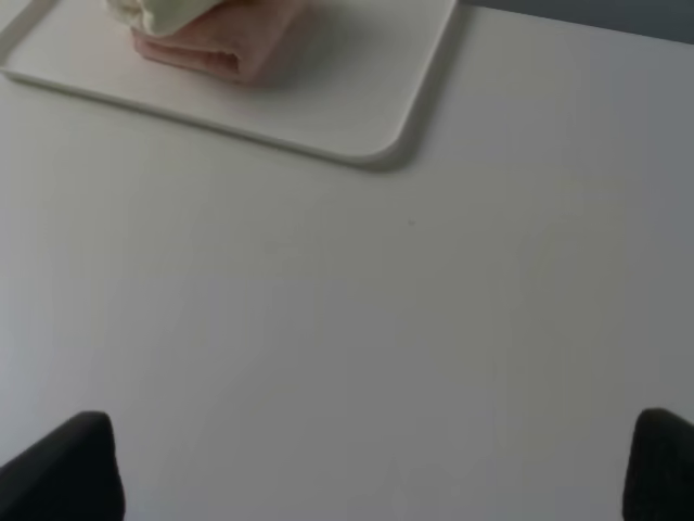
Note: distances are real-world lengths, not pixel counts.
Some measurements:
The distance separating point (410, 131) and point (408, 484) is roughly 27.6 centimeters.
A straight line from point (310, 433) to point (666, 340) would be 23.5 centimeters long.
Point (359, 266) sits 45.7 centimeters from the camera.
From the camera's viewpoint, the closer of point (410, 131) and point (666, 340) is point (666, 340).
